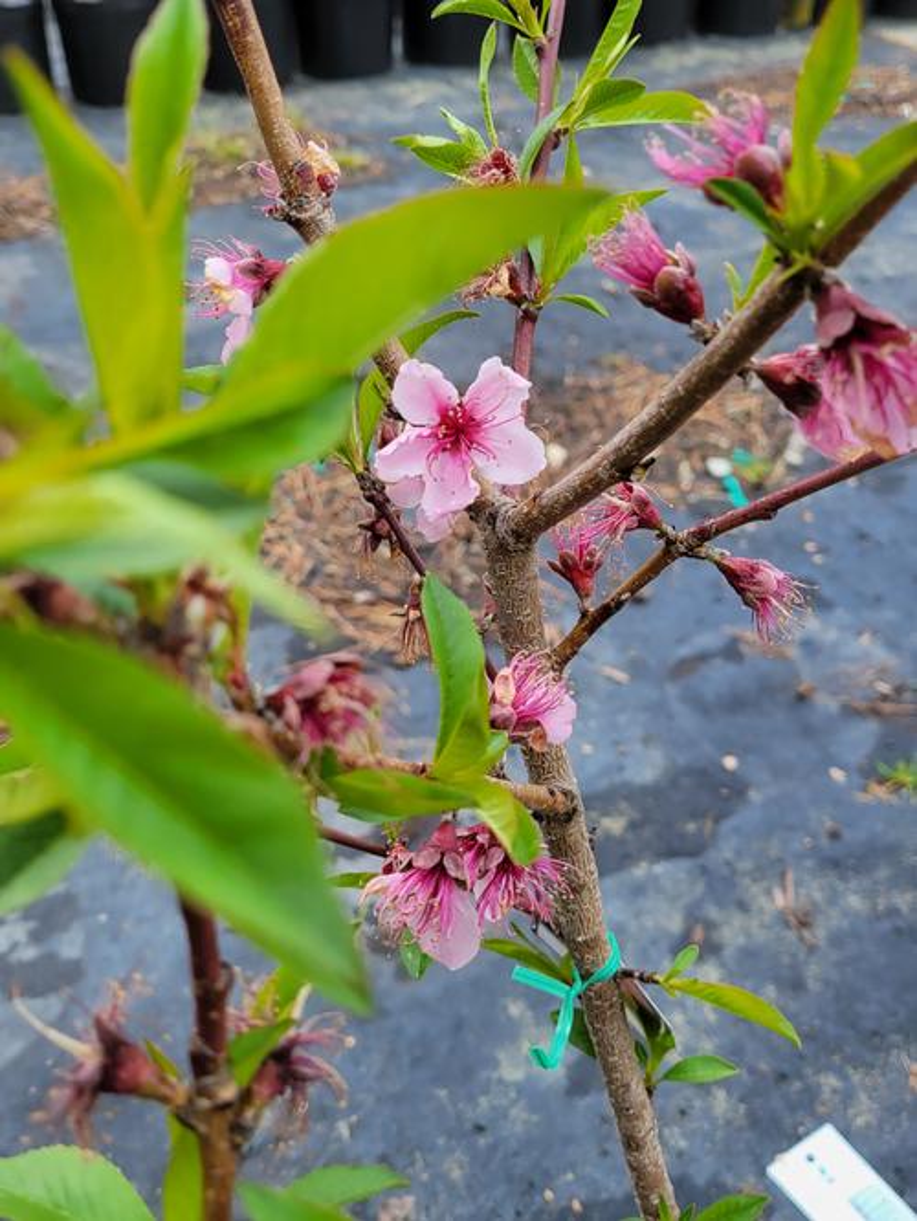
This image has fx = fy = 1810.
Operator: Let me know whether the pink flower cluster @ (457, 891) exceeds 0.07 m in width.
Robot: no
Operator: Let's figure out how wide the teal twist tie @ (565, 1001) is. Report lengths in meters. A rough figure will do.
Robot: roughly 0.02 m
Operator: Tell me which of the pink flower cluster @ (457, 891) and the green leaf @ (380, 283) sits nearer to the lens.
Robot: the green leaf
